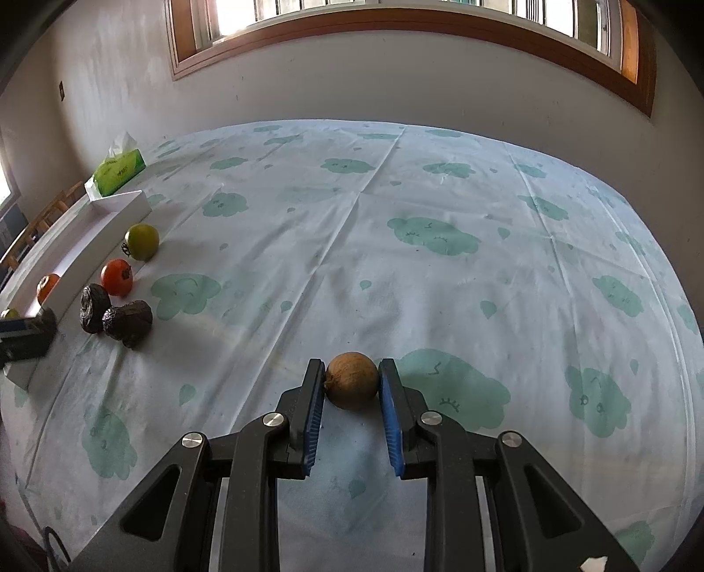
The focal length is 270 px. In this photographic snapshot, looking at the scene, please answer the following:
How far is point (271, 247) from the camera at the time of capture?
0.637 feet

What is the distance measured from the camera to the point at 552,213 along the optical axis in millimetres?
222

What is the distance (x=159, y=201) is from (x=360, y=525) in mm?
397

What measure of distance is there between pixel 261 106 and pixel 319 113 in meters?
0.207

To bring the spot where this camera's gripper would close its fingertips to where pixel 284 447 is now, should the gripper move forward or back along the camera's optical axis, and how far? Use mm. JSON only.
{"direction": "back", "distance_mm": 59}

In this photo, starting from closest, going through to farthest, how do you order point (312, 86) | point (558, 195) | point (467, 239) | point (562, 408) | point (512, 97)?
point (562, 408) → point (467, 239) → point (558, 195) → point (512, 97) → point (312, 86)

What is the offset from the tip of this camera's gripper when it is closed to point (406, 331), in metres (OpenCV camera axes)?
(0.029, -0.019, 0.013)

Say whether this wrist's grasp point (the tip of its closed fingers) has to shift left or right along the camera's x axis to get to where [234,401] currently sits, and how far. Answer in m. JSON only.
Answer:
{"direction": "left", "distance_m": 0.059}

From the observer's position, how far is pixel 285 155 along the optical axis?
1.061 ft

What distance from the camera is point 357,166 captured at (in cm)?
28.2

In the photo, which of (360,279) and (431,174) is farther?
(431,174)

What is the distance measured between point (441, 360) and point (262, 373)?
0.092 meters

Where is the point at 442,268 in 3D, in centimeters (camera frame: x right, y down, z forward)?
(6.1, -2.1, 17.2)

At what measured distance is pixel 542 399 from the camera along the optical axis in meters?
0.109

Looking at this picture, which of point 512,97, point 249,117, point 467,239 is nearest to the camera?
point 467,239

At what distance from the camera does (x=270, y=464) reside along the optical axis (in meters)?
0.065

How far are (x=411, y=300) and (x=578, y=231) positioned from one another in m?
0.222

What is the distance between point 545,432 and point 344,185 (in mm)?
259

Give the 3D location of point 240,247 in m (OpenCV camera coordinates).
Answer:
(-0.086, -0.040, 0.196)

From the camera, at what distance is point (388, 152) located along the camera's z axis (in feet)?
1.025

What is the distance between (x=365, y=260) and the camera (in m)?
0.179

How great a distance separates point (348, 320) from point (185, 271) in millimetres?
137

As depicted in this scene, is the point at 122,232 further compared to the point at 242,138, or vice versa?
the point at 242,138

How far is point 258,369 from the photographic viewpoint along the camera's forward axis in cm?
13.1

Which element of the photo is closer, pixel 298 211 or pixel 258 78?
pixel 298 211

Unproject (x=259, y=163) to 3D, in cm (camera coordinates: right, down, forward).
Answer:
(-12.0, -17.9, 31.2)

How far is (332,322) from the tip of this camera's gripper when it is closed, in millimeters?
32
